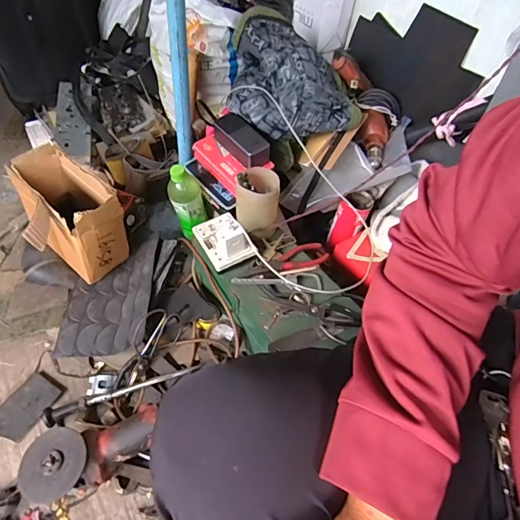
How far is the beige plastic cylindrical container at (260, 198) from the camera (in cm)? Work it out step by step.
Endpoints: (258, 167), (258, 237)
Real span: about 13.6 cm
Apparent span = 237 - 167 = 70 px
Focal length: about 420 px
Depth = focal length * real span / apparent span = 420 * 13.6 / 70 = 81.6 cm
